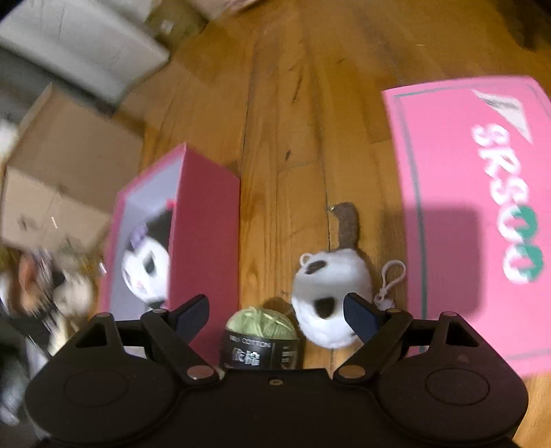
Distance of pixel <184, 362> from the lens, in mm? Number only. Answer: 61
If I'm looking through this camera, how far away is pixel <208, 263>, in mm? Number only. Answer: 291
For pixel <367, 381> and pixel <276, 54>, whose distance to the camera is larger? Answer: pixel <276, 54>
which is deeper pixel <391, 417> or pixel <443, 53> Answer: pixel <443, 53>
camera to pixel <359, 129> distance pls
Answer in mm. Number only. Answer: 310
